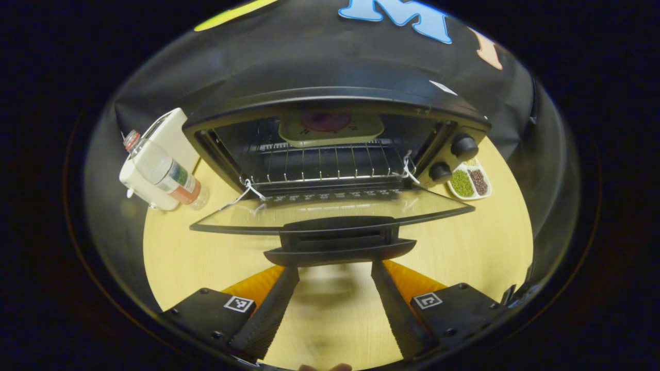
Does the gap between the lens and the point at x=264, y=182 exceed 430mm? Write 1 for yes and 0 for no.
0
So which is further, the point at x=360, y=295 or the point at x=290, y=258? Reply in plain English.
The point at x=360, y=295, by depth.
Distance of the point at x=249, y=154 from the lens? Reply in plain English.
239mm from the camera.
